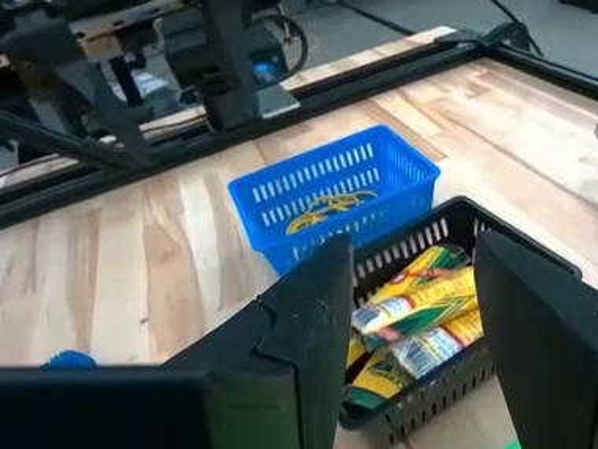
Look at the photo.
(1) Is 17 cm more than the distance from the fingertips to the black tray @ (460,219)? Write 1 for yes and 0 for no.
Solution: 0
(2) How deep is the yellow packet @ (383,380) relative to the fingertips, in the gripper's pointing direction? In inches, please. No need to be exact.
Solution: 5 in ahead.
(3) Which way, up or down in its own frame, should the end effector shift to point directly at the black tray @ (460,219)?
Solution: Move down.
